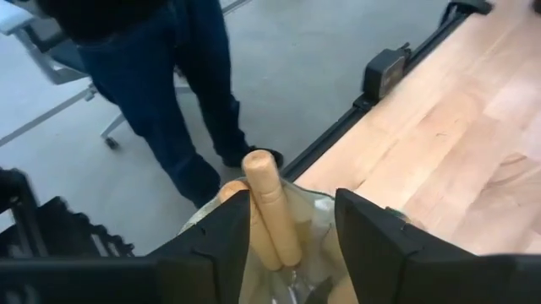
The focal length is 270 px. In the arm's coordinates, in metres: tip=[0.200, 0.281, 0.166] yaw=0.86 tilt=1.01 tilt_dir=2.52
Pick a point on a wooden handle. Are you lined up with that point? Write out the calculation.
Wooden handle: pixel (272, 212)
Where the gripper would land if lowered vertically: (300, 240)
Offset right in the image ≈ -0.013 m
Offset up in the image ≈ 0.010 m
Image right, in the arm's axes = (cos(yaw), sin(yaw)) = (cos(0.86), sin(0.86)) = (0.652, 0.758)
Image up, in the arm's axes = (-sin(yaw), cos(yaw)) = (-0.758, 0.652)
Move = offset right · image right + offset up · image up = -0.013 · (0.652, 0.758) + 0.010 · (-0.758, 0.652) = (-0.016, -0.003) m
New position = tip + move = (0.200, 0.281) + (-0.016, -0.003) = (0.184, 0.278) m
Length of the move = √((-0.016)² + (-0.003)²) = 0.016 m
Lined up (within 0.02 m)? 0.016 < 0.02, so yes
